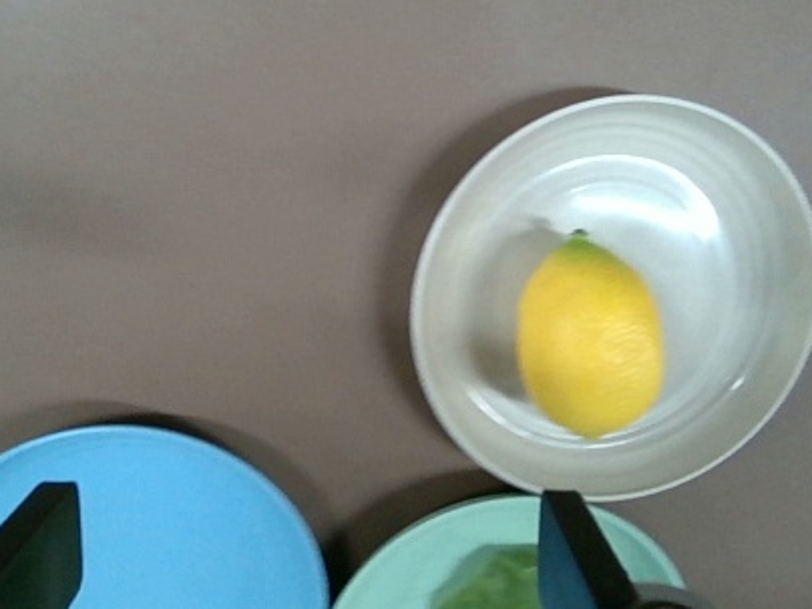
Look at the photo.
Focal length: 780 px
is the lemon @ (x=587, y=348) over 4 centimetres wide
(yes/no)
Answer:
yes
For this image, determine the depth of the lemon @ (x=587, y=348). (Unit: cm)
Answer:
32.8 centimetres
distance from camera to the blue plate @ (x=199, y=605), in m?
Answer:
0.393 metres
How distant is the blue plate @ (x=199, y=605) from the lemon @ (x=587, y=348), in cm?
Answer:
23.6 centimetres
